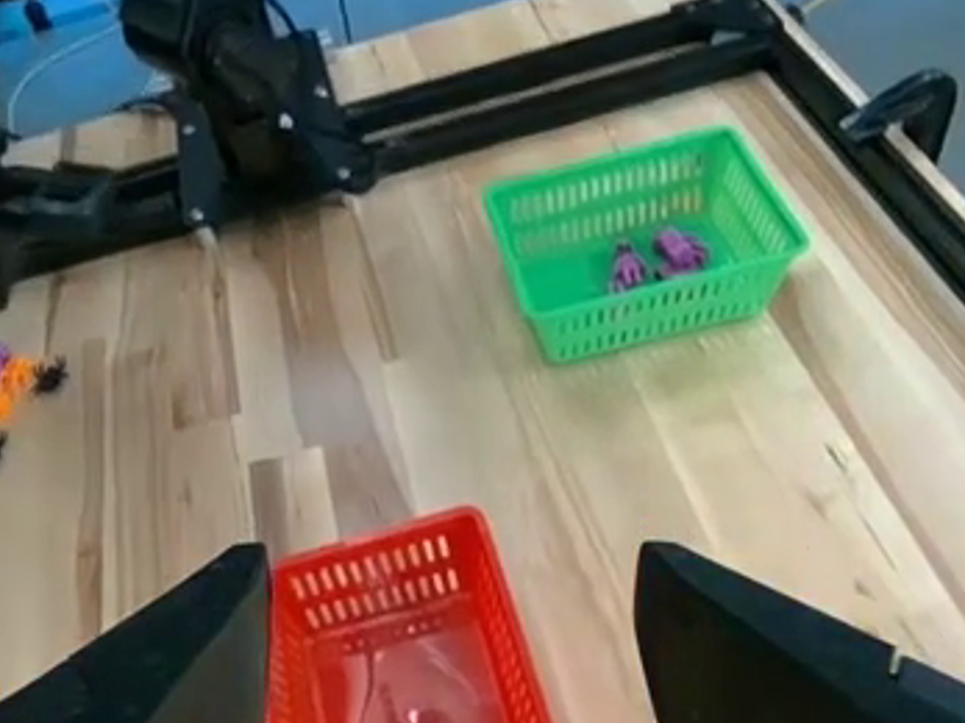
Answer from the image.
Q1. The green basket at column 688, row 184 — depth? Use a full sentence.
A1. The green basket at column 688, row 184 appears at a camera distance of 0.549 meters.

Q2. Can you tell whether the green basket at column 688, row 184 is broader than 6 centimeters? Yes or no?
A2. yes

